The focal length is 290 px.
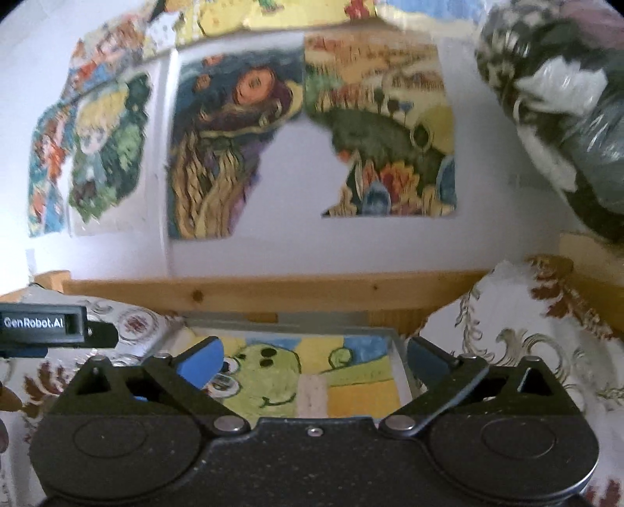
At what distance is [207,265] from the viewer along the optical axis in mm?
518

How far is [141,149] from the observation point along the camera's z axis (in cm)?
48.3

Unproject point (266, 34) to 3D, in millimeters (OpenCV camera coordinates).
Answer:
(-95, -462, 432)

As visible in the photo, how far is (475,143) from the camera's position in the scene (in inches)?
17.65

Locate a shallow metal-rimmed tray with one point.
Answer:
[402,351]

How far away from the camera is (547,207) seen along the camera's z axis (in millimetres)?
452

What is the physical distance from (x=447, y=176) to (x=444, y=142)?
0.208 ft

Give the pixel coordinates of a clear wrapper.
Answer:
(224,380)

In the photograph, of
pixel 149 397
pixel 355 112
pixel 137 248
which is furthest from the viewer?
pixel 137 248

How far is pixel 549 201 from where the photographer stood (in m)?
0.449

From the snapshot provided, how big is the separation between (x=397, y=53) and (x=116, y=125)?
1.989ft

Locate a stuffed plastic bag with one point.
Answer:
[566,117]

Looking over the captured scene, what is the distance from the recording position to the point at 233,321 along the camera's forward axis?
461mm

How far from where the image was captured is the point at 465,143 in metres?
0.450

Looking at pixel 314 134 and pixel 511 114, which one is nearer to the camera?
pixel 511 114

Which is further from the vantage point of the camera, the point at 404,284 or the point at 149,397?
the point at 404,284

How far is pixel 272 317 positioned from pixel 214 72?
47.8cm

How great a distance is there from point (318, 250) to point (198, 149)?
0.292 meters

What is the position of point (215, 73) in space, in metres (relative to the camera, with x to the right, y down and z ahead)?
(-0.193, -0.381, 0.452)

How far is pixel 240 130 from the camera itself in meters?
0.471
